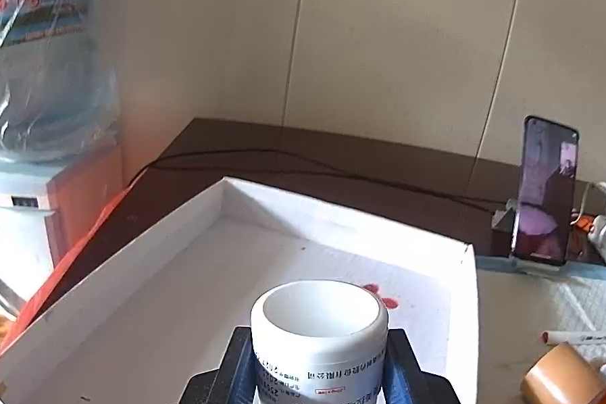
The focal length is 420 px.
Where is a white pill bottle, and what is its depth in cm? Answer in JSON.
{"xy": [319, 375], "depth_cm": 9.1}
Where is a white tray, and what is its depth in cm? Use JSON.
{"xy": [107, 342], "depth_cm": 24.9}
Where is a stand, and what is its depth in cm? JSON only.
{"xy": [538, 265], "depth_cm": 40.4}
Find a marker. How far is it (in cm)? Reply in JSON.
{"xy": [592, 338], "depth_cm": 31.5}
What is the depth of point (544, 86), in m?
0.697
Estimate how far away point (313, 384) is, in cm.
9.2
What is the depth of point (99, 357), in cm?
23.8
